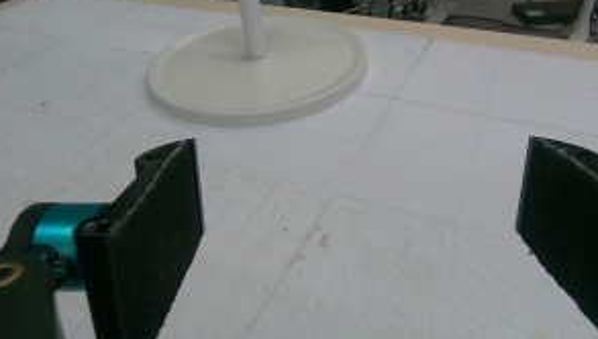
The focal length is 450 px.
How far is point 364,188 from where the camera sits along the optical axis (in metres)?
0.287

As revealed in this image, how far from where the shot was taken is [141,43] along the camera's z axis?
50.2 cm

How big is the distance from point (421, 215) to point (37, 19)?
0.582 m

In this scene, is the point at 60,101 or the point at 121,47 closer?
the point at 60,101

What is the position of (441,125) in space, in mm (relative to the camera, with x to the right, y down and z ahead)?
(109, -34, 335)

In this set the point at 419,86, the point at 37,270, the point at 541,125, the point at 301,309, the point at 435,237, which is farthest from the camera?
the point at 419,86

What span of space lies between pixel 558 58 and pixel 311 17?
276 millimetres

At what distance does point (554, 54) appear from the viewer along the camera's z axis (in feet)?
1.347

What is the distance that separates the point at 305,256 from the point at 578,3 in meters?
2.361

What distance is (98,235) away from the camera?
6.6 cm

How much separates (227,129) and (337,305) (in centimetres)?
17.8

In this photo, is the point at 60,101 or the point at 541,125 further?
the point at 60,101

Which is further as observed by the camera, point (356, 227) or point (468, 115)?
point (468, 115)

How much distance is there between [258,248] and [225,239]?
21mm

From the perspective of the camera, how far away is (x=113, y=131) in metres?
0.363

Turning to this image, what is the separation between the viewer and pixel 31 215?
80 mm

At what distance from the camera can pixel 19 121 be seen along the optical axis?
388mm

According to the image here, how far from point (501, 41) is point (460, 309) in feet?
1.065

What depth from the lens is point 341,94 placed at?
0.371 metres

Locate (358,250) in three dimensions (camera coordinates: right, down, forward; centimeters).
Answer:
(3.3, 4.5, 25.0)

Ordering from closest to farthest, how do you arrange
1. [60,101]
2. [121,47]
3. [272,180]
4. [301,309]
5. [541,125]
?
[301,309]
[272,180]
[541,125]
[60,101]
[121,47]

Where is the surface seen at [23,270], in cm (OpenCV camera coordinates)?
(-3.8, 1.4, 6.4)

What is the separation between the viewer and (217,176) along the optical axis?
0.309 m
